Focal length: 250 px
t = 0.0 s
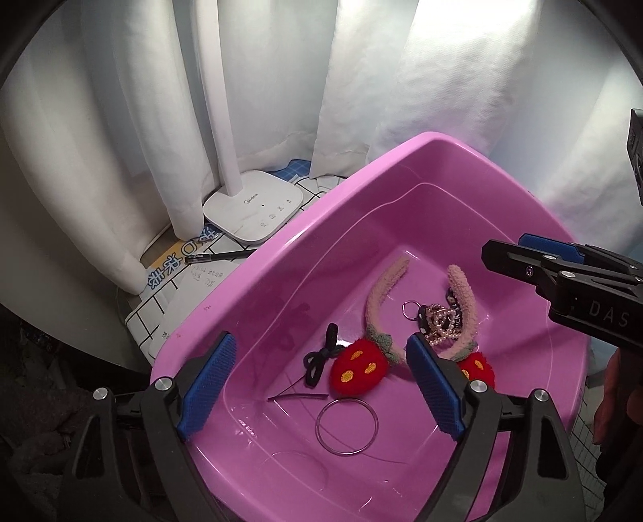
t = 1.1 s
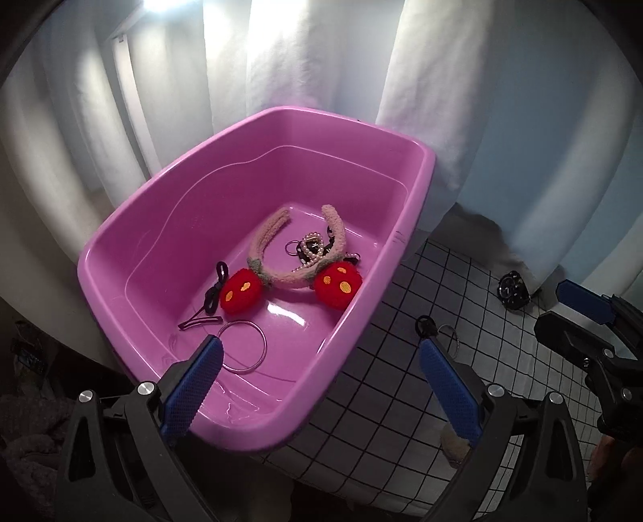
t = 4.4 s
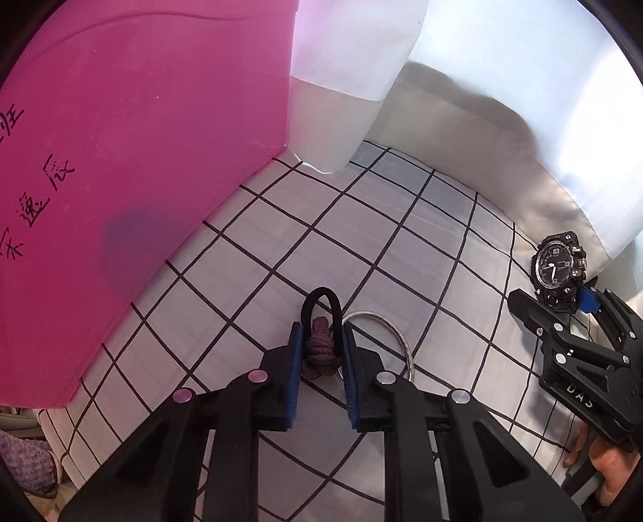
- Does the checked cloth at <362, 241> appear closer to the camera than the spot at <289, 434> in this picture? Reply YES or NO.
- NO
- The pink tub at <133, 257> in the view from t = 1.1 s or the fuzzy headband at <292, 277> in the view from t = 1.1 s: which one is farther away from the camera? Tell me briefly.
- Probably the fuzzy headband.
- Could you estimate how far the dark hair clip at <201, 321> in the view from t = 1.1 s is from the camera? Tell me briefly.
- About 309mm.
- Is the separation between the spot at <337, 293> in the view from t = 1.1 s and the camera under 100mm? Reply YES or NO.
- NO
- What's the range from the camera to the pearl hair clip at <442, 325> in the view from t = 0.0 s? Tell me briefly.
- Close to 276mm.
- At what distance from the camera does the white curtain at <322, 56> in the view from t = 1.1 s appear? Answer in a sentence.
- That's 235mm.
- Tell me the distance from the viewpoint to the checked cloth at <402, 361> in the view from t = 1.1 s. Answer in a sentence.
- The depth is 296mm.
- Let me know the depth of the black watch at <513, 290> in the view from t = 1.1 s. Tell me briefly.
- Close to 317mm.
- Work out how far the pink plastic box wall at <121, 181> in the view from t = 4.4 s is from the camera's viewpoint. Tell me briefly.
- Around 74mm.
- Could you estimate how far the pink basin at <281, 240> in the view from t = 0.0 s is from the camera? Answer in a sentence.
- I'd say 135mm.
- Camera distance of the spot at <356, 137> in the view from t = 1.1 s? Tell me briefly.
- Maybe 297mm.
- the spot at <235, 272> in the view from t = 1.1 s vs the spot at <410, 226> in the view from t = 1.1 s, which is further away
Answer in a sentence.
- The spot at <235, 272> in the view from t = 1.1 s is further.
